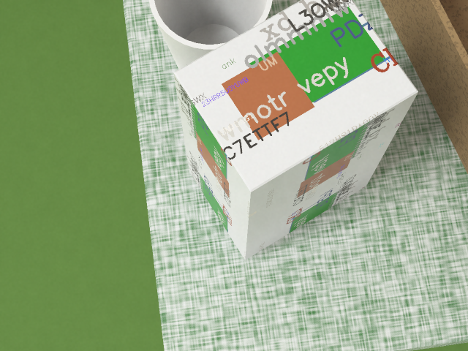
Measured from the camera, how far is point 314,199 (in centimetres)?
49.8

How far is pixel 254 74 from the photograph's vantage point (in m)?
0.407

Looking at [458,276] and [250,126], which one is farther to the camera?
[458,276]

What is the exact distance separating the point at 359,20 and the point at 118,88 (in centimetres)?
119.2

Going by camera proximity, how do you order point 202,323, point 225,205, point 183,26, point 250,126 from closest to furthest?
point 250,126
point 225,205
point 202,323
point 183,26

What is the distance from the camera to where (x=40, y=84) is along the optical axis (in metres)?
1.576

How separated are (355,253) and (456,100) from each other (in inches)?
4.39

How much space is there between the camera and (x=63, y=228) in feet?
4.937

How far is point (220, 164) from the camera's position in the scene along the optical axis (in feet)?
1.411

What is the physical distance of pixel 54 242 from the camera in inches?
58.99

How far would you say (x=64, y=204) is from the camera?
151.6 cm

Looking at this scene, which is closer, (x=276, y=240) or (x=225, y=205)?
(x=225, y=205)

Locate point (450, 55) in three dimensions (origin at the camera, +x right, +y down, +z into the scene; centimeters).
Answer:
(12.6, -7.0, 52.1)

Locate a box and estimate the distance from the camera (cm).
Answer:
(290,118), 40.1 cm

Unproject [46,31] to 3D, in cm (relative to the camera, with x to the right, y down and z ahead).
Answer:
(-33.8, -26.0, 160.4)

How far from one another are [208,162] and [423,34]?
0.174 meters

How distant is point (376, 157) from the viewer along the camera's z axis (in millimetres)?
495

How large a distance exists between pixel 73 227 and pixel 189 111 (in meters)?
1.111
